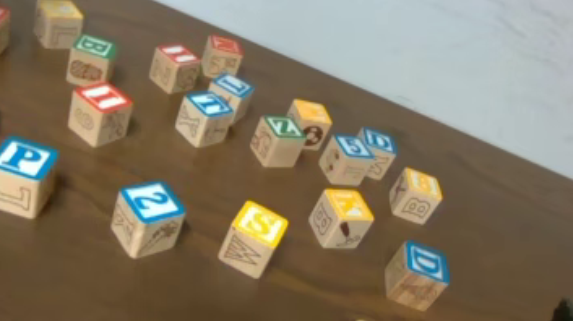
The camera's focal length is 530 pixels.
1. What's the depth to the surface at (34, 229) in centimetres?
29.1
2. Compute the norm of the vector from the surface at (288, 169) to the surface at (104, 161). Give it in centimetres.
14.7
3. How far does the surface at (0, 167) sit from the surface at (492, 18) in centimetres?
49.1
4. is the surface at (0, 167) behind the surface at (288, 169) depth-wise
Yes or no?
No.
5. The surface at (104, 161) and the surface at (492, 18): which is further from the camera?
surface at (492, 18)
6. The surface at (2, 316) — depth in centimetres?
24.3
